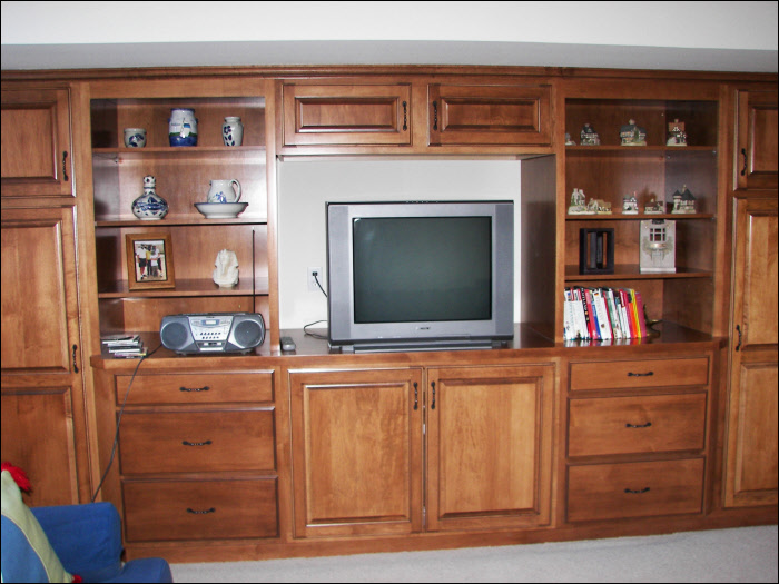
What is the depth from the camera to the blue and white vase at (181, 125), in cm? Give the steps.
Edges: (183, 108), (183, 146)
Real span across the view ~ 15.6 cm
Span in pixels = 146 - 108 = 38 px
Focal length ~ 630 px
Depth = focal length * real span / span in pixels = 630 * 15.6 / 38 = 258.6 cm
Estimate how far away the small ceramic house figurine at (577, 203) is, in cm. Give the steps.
Edges: (577, 187), (577, 214)
Real span across the view ~ 11.7 cm
Span in pixels = 214 - 187 = 27 px
Depth = focal length * real span / span in pixels = 630 * 11.7 / 27 = 273.0 cm
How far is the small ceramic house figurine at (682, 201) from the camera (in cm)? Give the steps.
Edges: (683, 185), (683, 213)
Real span across the view ~ 12.2 cm
Span in pixels = 213 - 185 = 28 px
Depth = focal length * real span / span in pixels = 630 * 12.2 / 28 = 274.5 cm
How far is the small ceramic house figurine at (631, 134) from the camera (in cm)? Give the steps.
Edges: (631, 118), (631, 146)
Real span across the view ~ 11.6 cm
Span in pixels = 146 - 118 = 28 px
Depth = focal length * real span / span in pixels = 630 * 11.6 / 28 = 261.0 cm
